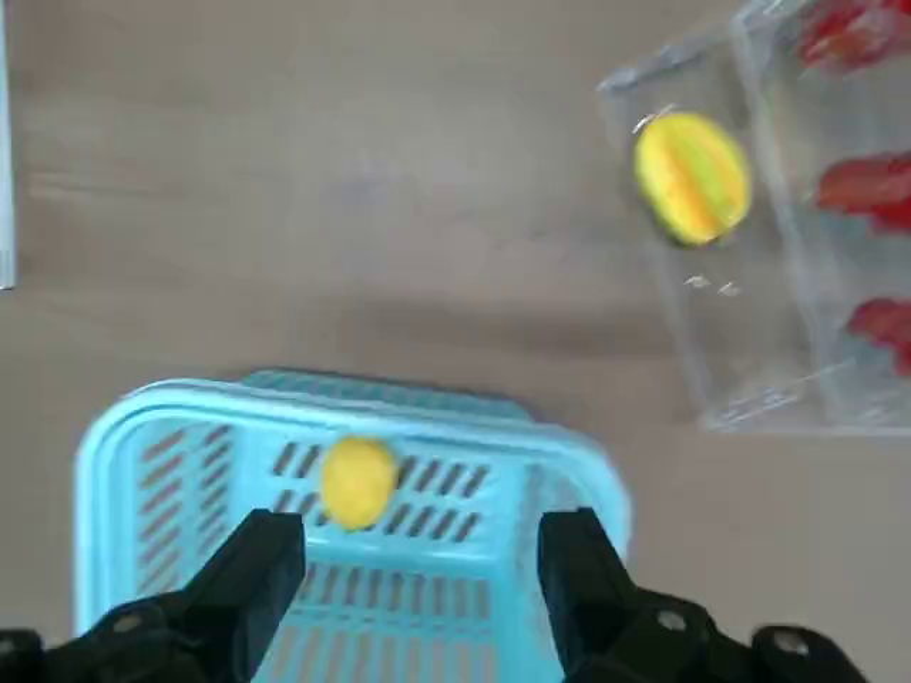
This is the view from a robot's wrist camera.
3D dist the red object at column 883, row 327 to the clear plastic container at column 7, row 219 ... 67.6 cm
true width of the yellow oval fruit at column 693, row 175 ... 7.8 cm
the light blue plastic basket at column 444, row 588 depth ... 49.2 cm
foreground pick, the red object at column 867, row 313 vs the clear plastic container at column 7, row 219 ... the red object
